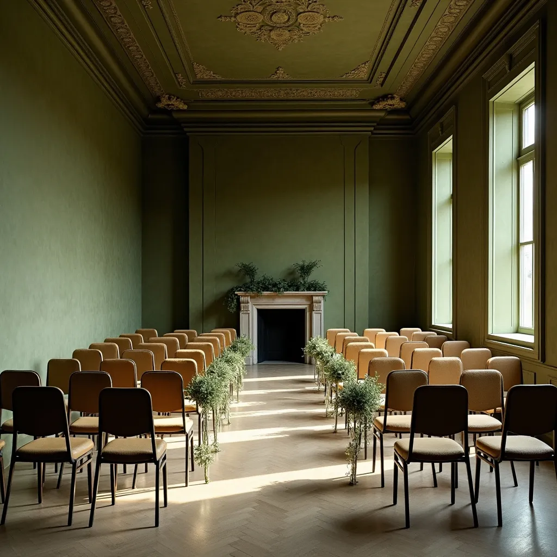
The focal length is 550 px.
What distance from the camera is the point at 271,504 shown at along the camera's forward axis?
169 inches

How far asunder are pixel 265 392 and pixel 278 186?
5996mm

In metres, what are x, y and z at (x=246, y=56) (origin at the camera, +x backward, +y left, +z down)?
(-10.52, 0.61, -4.26)

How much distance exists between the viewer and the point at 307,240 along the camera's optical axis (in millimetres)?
13586

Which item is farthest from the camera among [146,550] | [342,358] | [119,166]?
[119,166]

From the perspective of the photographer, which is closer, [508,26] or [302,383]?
[508,26]

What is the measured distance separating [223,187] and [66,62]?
5575 mm

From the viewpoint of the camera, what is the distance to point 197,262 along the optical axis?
530 inches

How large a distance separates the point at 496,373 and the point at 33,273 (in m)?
5.70

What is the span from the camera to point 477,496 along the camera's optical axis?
171 inches

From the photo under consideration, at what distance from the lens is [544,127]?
22.5 ft

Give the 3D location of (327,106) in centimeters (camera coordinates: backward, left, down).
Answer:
(-1305, -117, -409)

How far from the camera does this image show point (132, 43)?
967cm

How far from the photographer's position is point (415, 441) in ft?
13.9

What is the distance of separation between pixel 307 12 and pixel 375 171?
568cm

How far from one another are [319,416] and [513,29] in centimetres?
612

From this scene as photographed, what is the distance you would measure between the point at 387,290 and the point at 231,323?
3.97 meters

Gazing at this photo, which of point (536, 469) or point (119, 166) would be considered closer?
point (536, 469)

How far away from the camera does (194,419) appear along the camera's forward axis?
7.09 meters

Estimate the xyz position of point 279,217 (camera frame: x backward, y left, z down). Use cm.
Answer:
(-1361, -3, -152)

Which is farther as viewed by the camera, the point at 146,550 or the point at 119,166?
the point at 119,166

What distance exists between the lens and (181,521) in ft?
13.0

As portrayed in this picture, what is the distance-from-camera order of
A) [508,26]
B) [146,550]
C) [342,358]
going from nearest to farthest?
[146,550]
[342,358]
[508,26]
